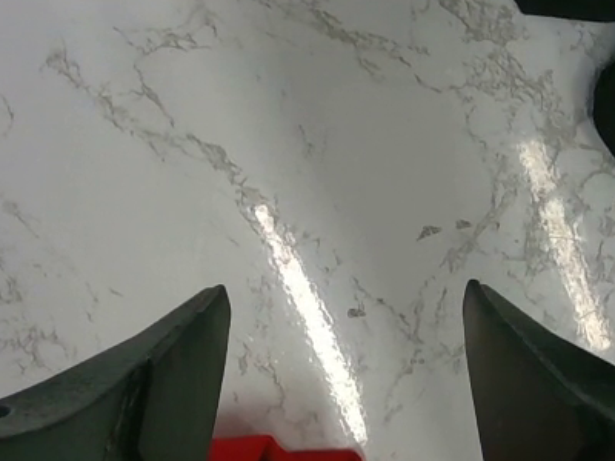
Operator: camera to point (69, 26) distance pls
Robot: 32.7 cm.
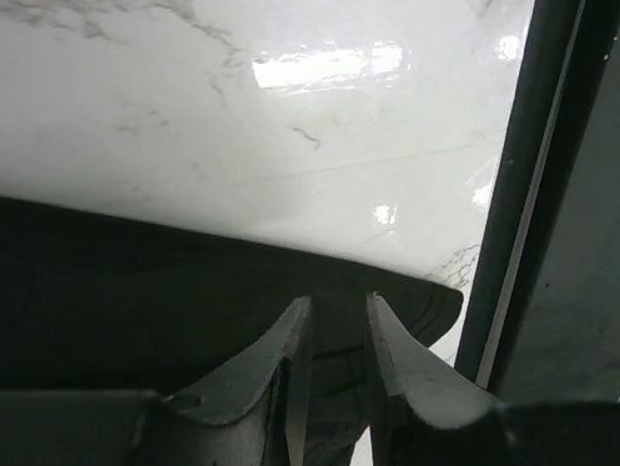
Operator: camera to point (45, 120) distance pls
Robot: 13.6 cm.
